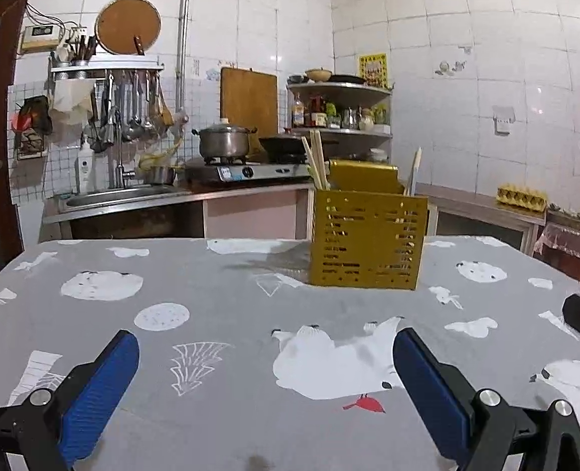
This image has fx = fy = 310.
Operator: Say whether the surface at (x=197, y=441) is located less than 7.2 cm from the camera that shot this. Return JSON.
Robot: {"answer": false}
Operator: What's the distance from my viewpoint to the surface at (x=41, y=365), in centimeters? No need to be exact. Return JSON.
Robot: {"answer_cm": 19}
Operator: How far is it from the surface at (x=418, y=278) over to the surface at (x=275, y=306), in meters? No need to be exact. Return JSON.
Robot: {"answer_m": 0.23}
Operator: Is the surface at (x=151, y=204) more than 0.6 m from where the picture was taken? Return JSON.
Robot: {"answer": true}
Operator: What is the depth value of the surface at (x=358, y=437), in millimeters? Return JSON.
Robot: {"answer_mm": 175}
